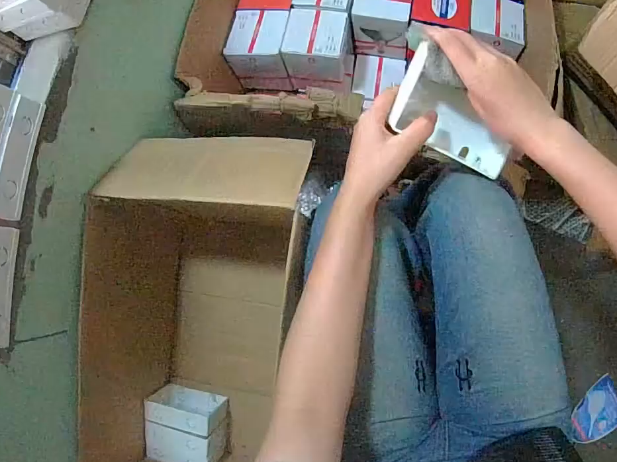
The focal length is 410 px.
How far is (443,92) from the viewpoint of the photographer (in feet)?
1.375

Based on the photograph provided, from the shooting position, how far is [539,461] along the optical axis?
360 mm

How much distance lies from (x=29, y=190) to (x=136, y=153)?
0.196 m

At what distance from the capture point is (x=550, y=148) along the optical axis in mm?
308

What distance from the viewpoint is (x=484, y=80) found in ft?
1.055

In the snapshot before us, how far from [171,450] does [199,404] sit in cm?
10.7

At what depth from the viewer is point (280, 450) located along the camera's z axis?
308mm

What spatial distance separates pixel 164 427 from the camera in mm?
641

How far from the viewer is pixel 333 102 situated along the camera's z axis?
62.2cm

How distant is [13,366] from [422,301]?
500 millimetres

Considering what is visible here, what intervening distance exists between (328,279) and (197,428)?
0.442m

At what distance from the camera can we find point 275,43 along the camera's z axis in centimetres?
77.1

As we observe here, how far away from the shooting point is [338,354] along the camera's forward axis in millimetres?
364

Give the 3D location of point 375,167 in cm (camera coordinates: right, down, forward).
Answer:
(6.5, -6.3, 39.0)

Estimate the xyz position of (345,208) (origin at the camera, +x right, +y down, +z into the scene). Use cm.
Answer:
(3.6, -2.2, 39.6)

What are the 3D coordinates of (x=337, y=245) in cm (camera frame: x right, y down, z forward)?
(2.7, 1.3, 38.9)
